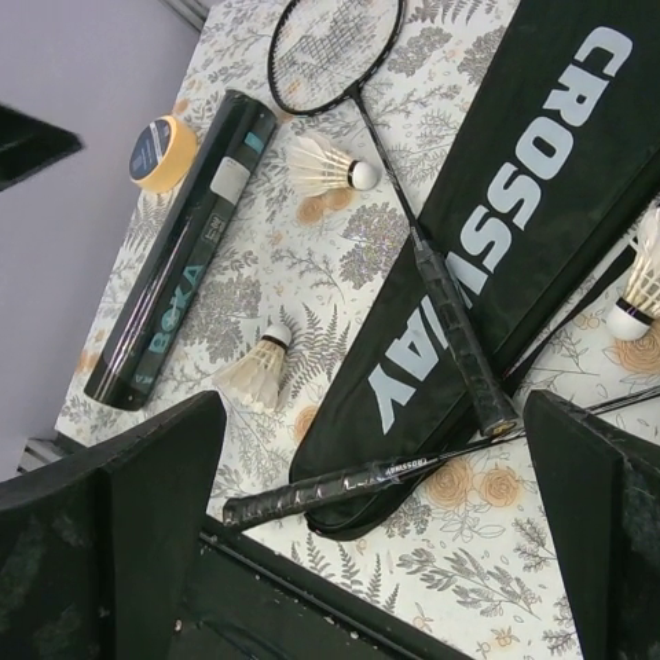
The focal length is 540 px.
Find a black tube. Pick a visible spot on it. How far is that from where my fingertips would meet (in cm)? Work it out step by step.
Where the fingertips would meet: at (370, 406), depth ≈ 14.9 cm
Black tube: at (121, 381), depth ≈ 61.7 cm
Forward = object depth − fingertip depth = 61.7 − 14.9 = 46.8 cm
Right of the fingertips ≈ -29.2 cm
Down from the fingertips ≈ 3.3 cm
Distance = √(forward² + right² + down²) = √(46.8² + (-29.2)² + 3.3²) = 55.3 cm
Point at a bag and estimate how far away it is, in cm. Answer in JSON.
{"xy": [596, 102], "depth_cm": 41.6}
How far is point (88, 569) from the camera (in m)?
0.08
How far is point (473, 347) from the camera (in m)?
0.40
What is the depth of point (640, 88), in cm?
39.7
